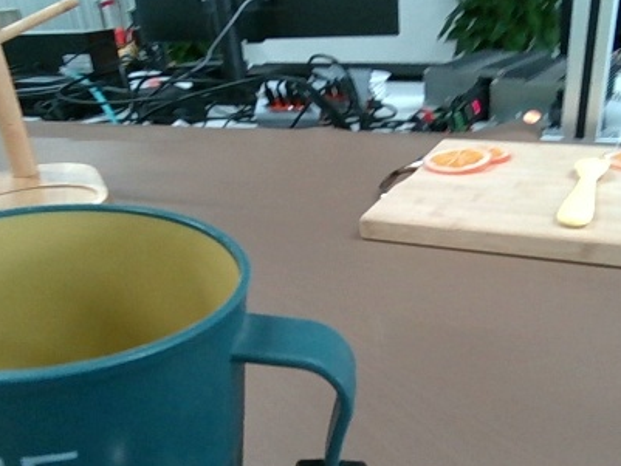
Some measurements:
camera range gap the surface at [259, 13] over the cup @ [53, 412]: 0.94 m.
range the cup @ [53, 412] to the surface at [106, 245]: 0.07 m.
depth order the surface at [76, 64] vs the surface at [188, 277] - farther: The surface at [76, 64].
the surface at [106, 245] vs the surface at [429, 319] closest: The surface at [106, 245].
